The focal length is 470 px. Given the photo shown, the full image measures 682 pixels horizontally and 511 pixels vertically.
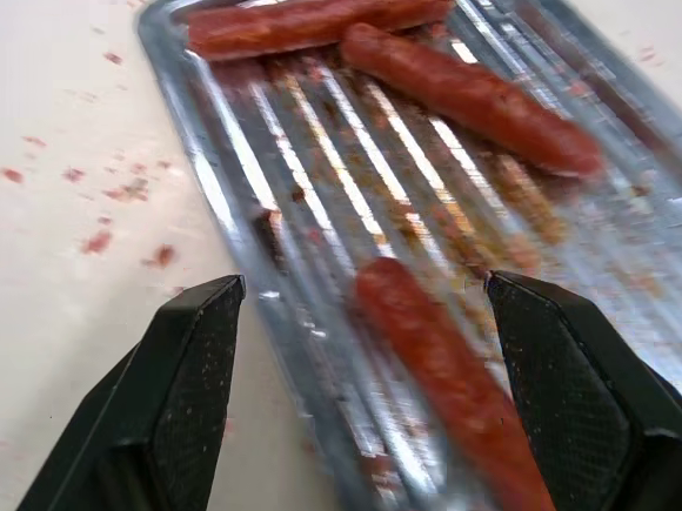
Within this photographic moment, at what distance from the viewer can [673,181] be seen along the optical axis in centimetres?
14.6

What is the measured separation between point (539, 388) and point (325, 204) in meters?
0.091

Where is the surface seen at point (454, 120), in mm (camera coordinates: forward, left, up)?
(151, -37, 45)

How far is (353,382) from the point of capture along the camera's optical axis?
12.9 cm

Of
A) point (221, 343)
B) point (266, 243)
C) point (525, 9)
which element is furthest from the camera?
point (525, 9)

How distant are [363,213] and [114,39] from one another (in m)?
0.135

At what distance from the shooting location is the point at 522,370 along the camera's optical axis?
87mm

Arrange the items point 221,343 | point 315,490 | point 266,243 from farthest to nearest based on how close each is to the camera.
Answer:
point 266,243 > point 315,490 > point 221,343

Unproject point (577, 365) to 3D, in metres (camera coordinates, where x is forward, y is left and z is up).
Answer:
(0.066, -0.034, -0.016)

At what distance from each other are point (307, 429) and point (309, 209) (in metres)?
0.066

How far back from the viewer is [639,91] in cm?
16.2

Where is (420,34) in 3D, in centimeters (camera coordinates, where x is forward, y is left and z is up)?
(17.3, -3.0, 8.4)

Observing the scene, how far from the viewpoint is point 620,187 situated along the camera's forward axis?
0.485 ft

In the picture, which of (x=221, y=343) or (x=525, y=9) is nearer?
(x=221, y=343)

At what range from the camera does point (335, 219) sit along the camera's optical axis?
0.148 metres

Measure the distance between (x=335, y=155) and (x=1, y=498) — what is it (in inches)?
5.38

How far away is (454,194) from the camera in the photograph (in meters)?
0.149

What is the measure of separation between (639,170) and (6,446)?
8.20 inches

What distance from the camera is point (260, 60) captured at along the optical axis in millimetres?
174

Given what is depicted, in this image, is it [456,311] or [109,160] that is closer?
[456,311]

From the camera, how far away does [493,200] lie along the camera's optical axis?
0.147m

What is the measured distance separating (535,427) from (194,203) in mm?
124

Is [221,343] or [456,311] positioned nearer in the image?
[221,343]
